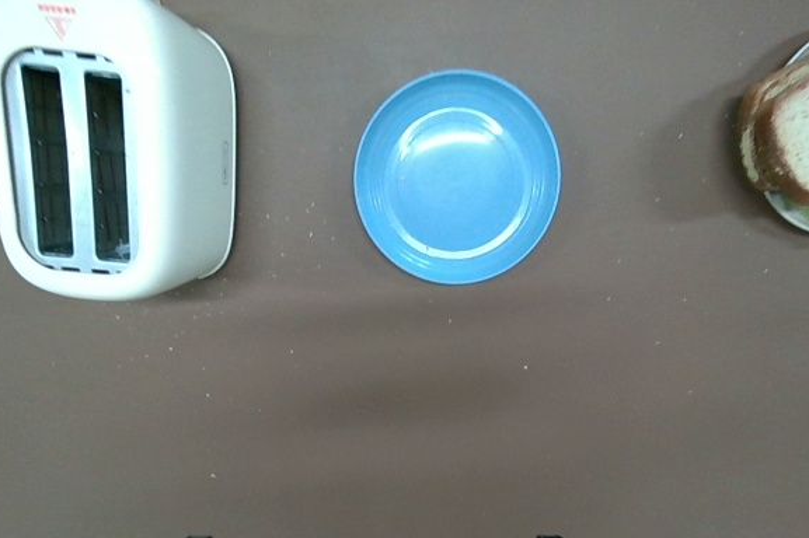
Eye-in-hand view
depth from camera for the tan bread slice at (806, 125)
[cm] That's 48 cm.
Would the blue plate go between two walls 40 cm apart? Yes or no? yes
How much distance separates the camera from the blue plate, in cm? I'd estimate 53 cm.
What's the straight distance from the tan bread slice at (806, 125) over to the blue plate at (457, 174), in cm? I get 31 cm.
